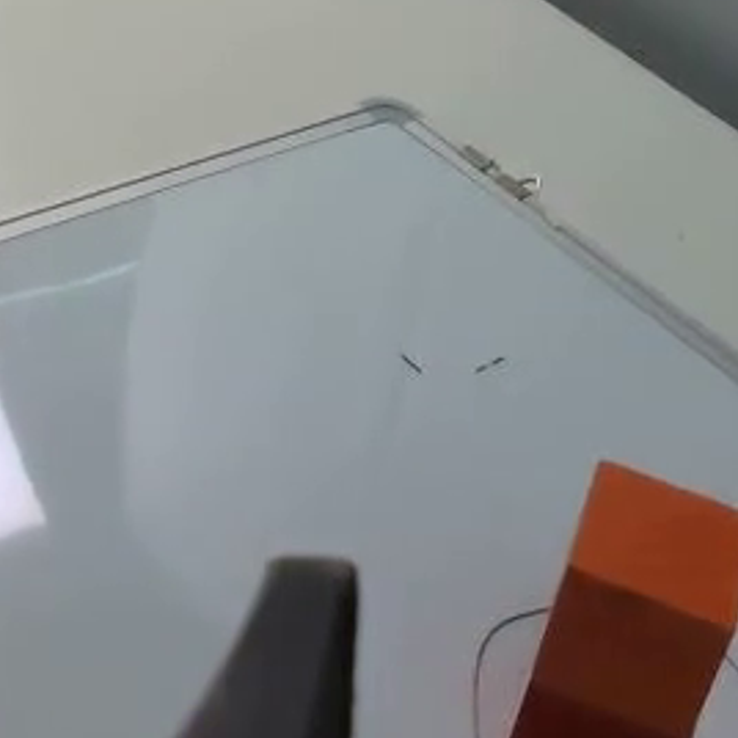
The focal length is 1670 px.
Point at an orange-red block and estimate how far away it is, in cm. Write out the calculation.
Location: (642, 623)
Endpoints: (549, 624), (714, 677)
Apparent size = sqrt((714 - 549)^2 + (677 - 624)^2) = 173 px
Real size ≈ 4.8 cm
Distance from the camera = focal length * real size / apparent size = 1670 * 4.8 / 173 = 46.3 cm
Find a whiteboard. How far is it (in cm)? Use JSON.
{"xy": [37, 441], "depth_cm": 61.5}
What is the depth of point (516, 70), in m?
0.926
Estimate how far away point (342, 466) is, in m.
0.633
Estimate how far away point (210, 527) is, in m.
0.596
